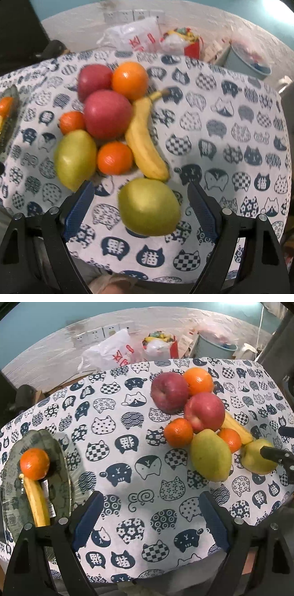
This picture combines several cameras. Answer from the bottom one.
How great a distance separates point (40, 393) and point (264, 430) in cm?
112.2

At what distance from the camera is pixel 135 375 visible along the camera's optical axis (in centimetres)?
27.6

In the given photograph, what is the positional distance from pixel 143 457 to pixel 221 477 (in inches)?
4.90

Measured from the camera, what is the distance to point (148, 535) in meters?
0.175

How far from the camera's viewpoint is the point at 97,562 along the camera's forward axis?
0.521ft

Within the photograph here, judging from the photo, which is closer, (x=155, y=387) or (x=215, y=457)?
(x=215, y=457)

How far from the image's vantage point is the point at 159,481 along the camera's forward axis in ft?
0.696

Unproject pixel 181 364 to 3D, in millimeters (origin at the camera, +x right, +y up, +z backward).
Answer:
(83, 206, -286)

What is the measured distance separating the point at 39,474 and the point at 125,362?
63.6 centimetres

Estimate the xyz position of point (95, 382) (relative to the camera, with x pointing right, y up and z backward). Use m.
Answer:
(-0.113, 0.144, -0.263)

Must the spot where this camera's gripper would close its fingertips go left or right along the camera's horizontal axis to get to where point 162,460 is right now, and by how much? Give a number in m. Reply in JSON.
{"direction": "right", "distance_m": 0.023}

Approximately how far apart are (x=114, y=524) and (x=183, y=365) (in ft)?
1.177

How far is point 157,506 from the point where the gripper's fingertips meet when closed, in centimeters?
8.2

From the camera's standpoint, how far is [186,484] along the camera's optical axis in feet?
0.702

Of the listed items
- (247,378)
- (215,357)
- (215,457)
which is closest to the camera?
(215,457)

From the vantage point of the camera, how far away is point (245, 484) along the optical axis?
0.203m

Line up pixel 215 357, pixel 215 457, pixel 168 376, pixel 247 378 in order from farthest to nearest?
pixel 215 357 → pixel 247 378 → pixel 168 376 → pixel 215 457

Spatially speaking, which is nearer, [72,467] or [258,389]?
[72,467]

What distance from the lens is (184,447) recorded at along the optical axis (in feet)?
0.774

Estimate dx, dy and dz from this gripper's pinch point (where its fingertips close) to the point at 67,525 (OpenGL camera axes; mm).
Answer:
(-52, -6, 64)

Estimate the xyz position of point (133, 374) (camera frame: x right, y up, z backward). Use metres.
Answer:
(-0.030, 0.165, -0.275)

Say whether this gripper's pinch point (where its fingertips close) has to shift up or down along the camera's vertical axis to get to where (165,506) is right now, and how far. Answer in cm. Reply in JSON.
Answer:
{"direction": "down", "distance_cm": 4.7}

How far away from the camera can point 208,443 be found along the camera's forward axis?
0.586ft

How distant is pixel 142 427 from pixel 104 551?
21.9cm

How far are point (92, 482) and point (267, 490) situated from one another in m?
0.320

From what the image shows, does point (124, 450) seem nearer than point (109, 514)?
No

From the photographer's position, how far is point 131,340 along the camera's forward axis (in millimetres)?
574
